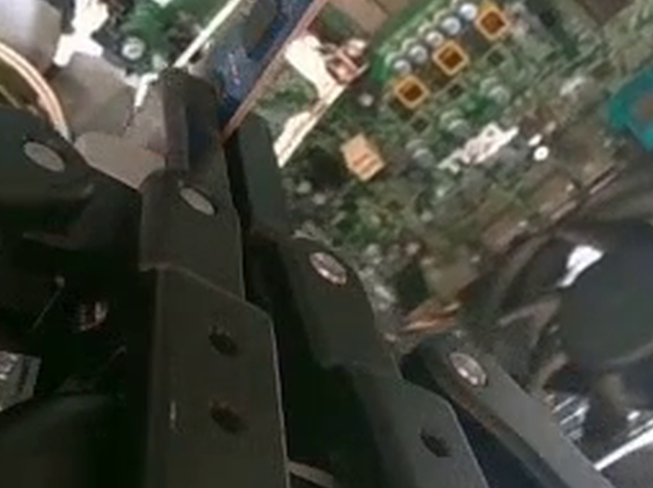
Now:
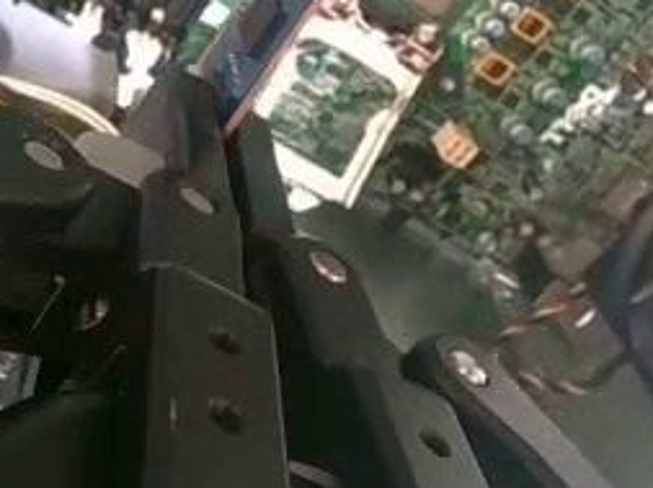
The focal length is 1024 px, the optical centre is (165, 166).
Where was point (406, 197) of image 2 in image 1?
[309, 199]
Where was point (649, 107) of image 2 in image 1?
[540, 152]
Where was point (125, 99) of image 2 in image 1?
[62, 58]
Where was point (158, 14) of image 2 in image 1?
out of view
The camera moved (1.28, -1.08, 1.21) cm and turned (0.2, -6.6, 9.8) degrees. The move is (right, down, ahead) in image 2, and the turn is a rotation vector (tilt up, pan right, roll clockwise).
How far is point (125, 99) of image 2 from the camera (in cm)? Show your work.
Same point in image 1: (62, 58)
Lens distortion: small
Without the rotation = (62, 58) rotated by (-0.2, 6.6, -9.8) degrees = (163, 71)
Disparity in x = 163 - 125 = 38 px
Pixels from centre = 163 - 165 = -2 px
Depth = (focal length * move right - pixels from centre * move ahead) / disparity = (1024 * 1.28 - (-2) * 1.21) / 38 = (1310.72 - (-2.42)) / 38 = 1313.14 / 38 = 34.6 cm
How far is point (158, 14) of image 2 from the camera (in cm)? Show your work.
Same point in image 1: out of view, so can't triangulate
Depth ≈ 33.0 cm
